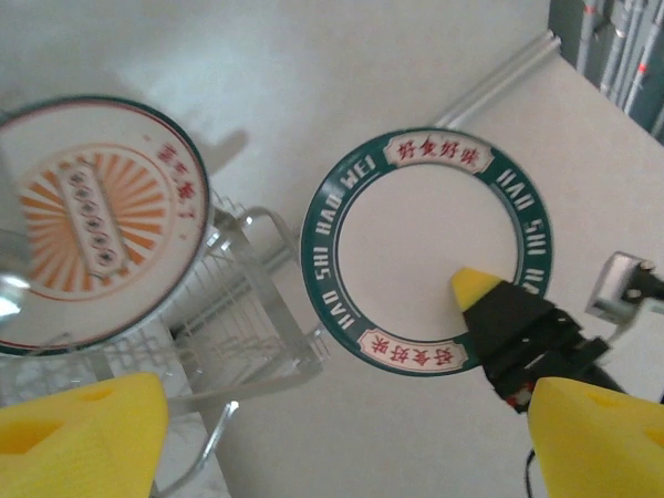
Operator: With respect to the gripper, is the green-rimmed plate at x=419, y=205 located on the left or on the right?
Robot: Right.
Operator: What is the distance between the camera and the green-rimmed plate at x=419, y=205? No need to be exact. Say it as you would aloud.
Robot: Three hundred thirty-five millimetres.
